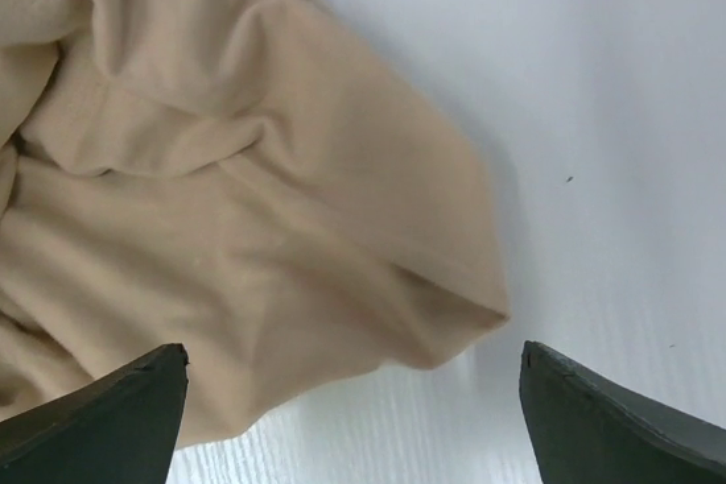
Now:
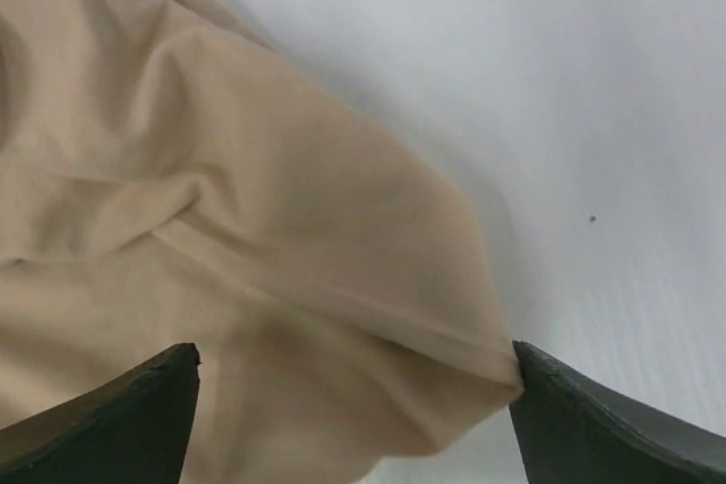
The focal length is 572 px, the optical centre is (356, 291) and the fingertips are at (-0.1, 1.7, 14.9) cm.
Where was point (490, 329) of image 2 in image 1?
[489, 267]
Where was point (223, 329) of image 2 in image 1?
[268, 248]
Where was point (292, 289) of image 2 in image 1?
[329, 222]
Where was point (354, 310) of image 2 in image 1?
[378, 242]
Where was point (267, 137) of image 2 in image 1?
[325, 94]
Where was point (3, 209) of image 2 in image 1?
[105, 124]
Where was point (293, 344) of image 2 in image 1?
[324, 265]
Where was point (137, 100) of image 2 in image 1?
[228, 48]
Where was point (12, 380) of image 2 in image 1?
[92, 270]
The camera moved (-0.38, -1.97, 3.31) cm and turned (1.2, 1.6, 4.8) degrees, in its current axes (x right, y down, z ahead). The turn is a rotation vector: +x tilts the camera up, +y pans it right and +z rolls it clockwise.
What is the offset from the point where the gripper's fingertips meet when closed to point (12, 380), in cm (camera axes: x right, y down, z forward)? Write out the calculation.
Match in image 1: (92, 270)
Lens distortion: small
Without the rotation = (92, 270) rotated by (-1.2, -1.6, -4.8) degrees = (72, 305)
Disparity in y = 305 − 380 = -75 px
Pixels from centre = 305 − 291 = 14 px
Depth = (focal length × move down − pixels from centre × move ahead) ÷ disparity = (572 × (-1.97) − 14 × 3.31) ÷ (-75) = (-1126.84 − 46.34) ÷ (-75) = -1173.18 ÷ (-75) = 15.6 cm
Right of the camera = (x − centre x) × depth ÷ focal length = (12 − 356) × 15.6 ÷ 572 = -9.4 cm
Down from the camera = (y − centre y) × depth ÷ focal length = (380 − 291) × 15.6 ÷ 572 = 2.4 cm
Offset = (right, down, depth) − fingertips = (-9.4, 2.4, 15.6) − (-0.1, 1.7, 14.9) = (-9.3, 0.7, 0.7) cm
Between the fingers? no
